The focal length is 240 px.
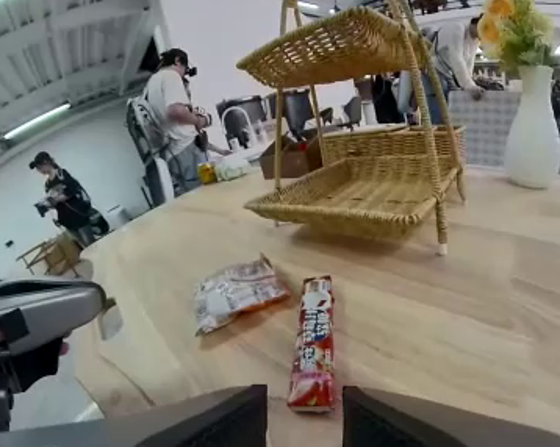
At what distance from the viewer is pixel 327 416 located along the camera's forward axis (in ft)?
0.335

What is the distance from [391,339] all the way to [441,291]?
0.066 metres

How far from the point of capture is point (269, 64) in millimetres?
229

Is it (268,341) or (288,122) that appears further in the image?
(288,122)

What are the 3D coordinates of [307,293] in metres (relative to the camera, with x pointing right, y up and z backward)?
(0.022, -0.056, -0.185)

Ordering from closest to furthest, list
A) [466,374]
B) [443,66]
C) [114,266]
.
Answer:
[466,374] < [114,266] < [443,66]

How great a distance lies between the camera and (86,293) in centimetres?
14.1

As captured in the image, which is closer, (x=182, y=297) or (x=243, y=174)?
(x=182, y=297)

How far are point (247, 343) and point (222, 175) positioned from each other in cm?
86.7

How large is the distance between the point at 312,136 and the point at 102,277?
24.66 inches

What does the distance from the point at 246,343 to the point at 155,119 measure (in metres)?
1.761

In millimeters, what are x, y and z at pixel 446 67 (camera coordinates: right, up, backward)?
(1094, 1136, -1317)

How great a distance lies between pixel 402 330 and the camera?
14.0 centimetres

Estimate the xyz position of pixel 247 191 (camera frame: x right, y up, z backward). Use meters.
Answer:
(-0.089, 0.089, -0.665)

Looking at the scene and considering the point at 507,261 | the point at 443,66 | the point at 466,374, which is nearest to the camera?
the point at 466,374

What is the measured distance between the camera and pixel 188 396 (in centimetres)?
13.7

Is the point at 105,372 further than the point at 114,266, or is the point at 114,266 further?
the point at 114,266

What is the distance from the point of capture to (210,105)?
2352 millimetres

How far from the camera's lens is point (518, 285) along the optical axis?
0.443 ft

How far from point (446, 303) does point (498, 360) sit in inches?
2.30

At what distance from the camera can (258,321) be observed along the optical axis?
0.627 feet

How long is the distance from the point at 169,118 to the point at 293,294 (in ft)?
5.548

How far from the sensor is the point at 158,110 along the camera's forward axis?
1.488 m
